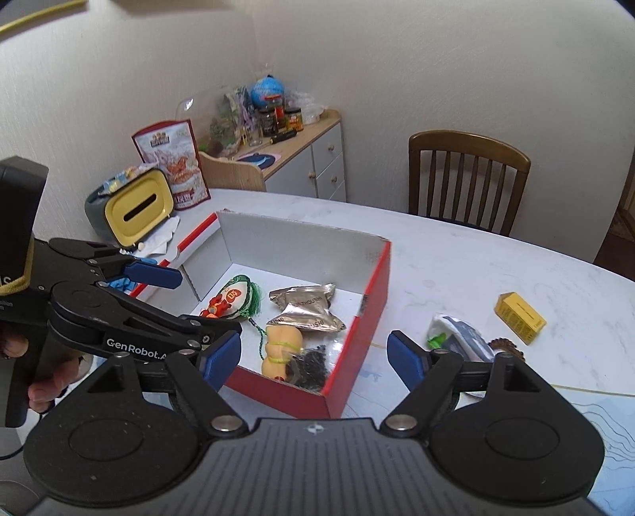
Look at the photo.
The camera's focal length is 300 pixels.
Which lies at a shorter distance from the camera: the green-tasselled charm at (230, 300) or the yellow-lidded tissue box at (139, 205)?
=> The green-tasselled charm.
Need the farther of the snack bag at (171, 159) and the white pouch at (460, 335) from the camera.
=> The snack bag.
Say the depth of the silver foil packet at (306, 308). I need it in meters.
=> 0.367 metres.
